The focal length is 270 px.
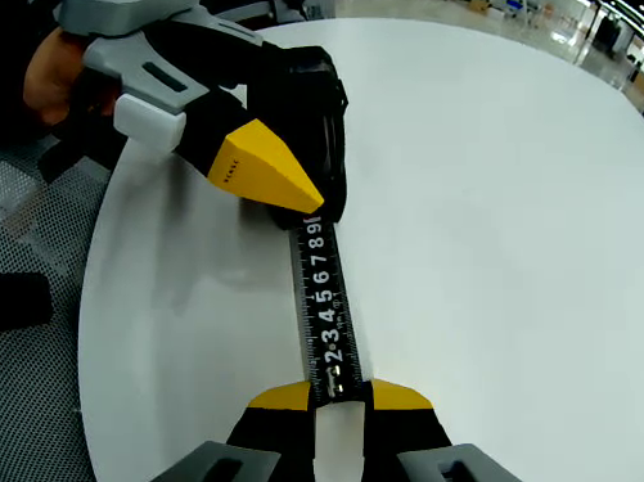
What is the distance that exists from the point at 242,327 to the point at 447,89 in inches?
10.68

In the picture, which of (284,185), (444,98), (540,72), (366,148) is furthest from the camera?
(540,72)

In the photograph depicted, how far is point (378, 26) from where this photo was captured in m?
0.317

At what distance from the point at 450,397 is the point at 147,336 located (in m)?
0.183

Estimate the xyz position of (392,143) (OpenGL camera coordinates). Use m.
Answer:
(0.052, 0.073, -0.188)

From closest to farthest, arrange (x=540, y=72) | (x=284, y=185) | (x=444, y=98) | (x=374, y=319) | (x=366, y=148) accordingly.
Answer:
(x=284, y=185)
(x=374, y=319)
(x=366, y=148)
(x=444, y=98)
(x=540, y=72)

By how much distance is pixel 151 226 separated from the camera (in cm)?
17.5

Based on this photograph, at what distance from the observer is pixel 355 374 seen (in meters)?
0.106

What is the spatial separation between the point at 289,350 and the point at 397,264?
2.99 inches

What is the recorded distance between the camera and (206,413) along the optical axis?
0.393ft

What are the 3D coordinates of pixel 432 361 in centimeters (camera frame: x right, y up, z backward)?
(5.7, -6.4, -12.4)

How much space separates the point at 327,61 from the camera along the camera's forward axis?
12.8 centimetres

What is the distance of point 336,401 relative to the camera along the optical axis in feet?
0.335

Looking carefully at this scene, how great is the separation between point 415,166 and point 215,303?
0.520 feet

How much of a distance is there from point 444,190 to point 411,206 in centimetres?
2.8

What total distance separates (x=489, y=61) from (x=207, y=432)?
1.557ft

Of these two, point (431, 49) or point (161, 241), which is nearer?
point (161, 241)

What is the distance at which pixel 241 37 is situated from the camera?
0.468 ft

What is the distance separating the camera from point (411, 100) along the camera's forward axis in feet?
0.689

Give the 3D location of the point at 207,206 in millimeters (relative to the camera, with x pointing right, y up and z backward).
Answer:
(-80, 24, -177)

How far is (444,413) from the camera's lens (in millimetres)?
112

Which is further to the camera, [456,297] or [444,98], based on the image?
[444,98]

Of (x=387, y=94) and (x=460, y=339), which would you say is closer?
(x=460, y=339)
